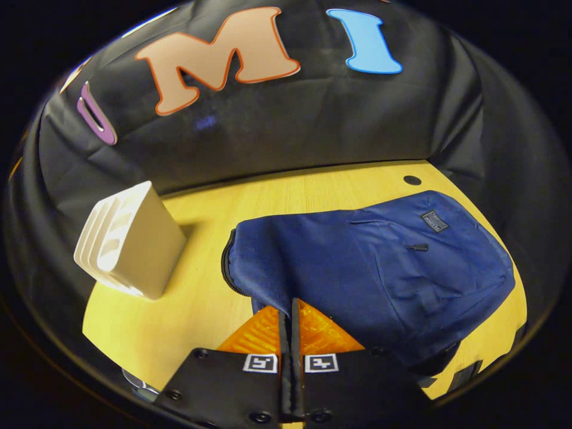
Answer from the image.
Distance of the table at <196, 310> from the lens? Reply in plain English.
About 25.3 cm from the camera.
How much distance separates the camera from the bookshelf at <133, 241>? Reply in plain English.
24.7 cm or so.
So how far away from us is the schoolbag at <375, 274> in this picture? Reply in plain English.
Depth: 19.4 cm.
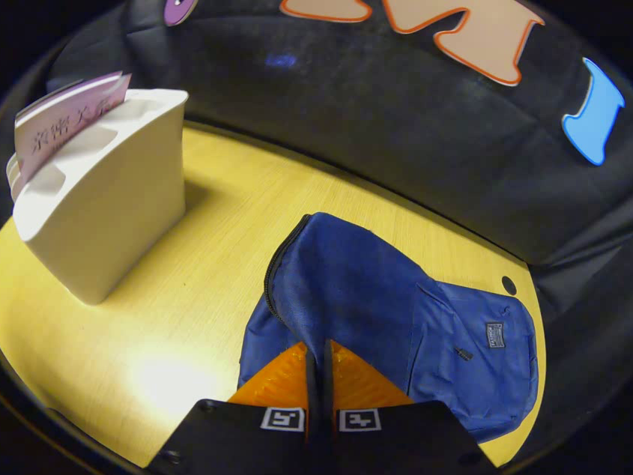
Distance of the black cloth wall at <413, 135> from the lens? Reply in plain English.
About 31.6 cm from the camera.
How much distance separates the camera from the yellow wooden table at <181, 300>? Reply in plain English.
23.1 cm or so.
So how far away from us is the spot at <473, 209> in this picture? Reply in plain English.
Depth: 40.1 cm.
